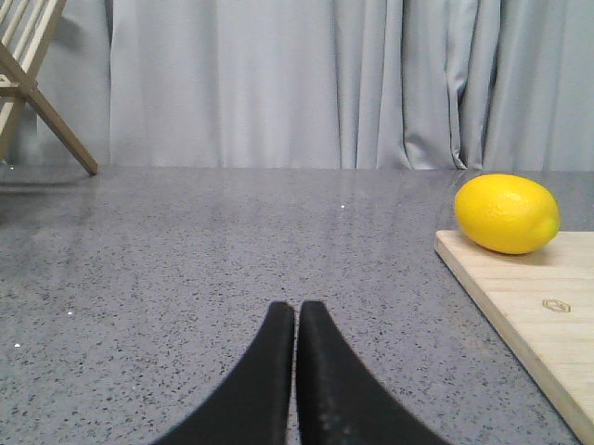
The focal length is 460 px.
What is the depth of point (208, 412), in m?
0.068
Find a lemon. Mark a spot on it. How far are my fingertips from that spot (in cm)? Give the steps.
Where the fingertips would meet: at (296, 334), depth ≈ 11.6 cm
Lemon: at (508, 213), depth ≈ 36.1 cm
Ahead = object depth − fingertip depth = 36.1 − 11.6 = 24.5 cm
Right of the fingertips ≈ 16.6 cm
Down from the fingertips ≈ -2.6 cm
Straight-line distance = √(ahead² + right² + down²) = √(24.5² + 16.6² + (-2.6)²) = 29.7 cm
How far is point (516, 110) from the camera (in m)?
0.746
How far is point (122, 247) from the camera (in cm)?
44.4
